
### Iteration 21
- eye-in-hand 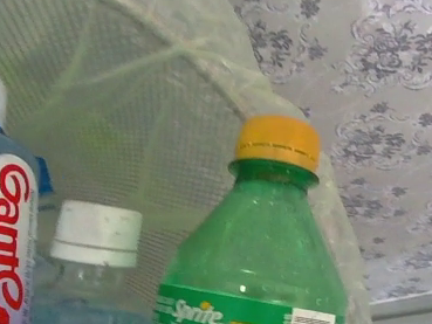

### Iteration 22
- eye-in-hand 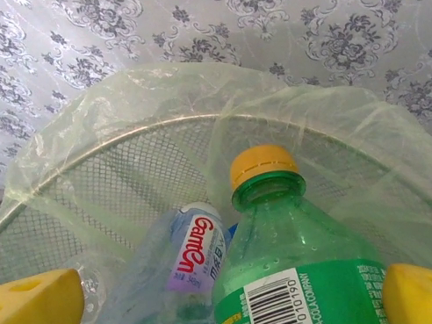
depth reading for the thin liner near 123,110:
0.18 m
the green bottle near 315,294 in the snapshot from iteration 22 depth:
0.09 m
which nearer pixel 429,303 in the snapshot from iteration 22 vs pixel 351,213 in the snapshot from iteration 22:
pixel 429,303 in the snapshot from iteration 22
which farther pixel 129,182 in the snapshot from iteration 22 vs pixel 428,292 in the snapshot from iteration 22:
pixel 129,182 in the snapshot from iteration 22
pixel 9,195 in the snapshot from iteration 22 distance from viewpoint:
0.19 m
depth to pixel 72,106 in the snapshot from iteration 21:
0.21 m
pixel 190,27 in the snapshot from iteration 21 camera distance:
0.17 m
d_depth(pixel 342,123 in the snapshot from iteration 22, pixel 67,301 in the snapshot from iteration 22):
0.05 m
